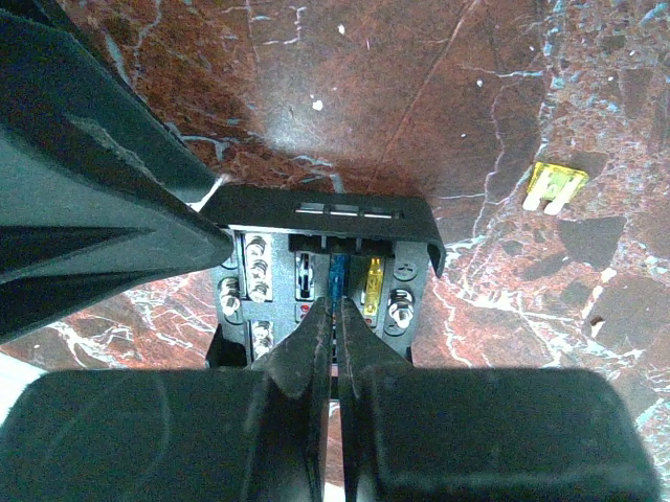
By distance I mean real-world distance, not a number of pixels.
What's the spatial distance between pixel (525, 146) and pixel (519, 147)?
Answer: 0.2 cm
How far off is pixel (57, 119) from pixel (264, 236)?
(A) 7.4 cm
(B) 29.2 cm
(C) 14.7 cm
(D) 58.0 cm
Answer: (A) 7.4 cm
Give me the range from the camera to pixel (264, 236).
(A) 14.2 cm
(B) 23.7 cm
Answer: (A) 14.2 cm
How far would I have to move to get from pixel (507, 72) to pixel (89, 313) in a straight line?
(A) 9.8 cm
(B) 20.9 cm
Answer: (B) 20.9 cm
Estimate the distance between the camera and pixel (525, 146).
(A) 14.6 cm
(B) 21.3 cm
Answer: (A) 14.6 cm
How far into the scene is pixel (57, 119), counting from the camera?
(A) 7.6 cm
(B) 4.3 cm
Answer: (A) 7.6 cm
